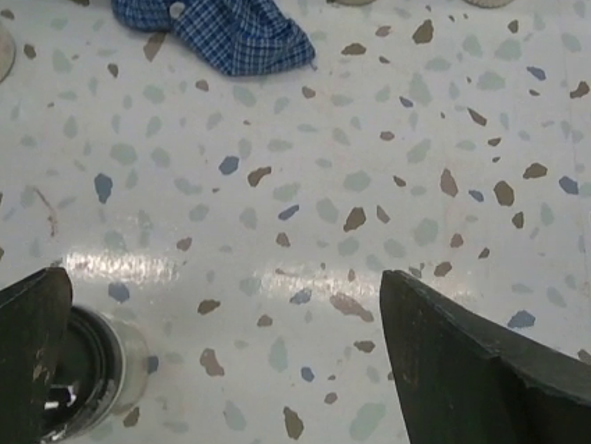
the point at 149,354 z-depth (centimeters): 34
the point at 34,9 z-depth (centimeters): 39
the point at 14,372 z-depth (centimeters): 11
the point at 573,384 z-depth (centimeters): 8
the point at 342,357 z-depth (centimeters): 36
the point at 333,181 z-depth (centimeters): 39
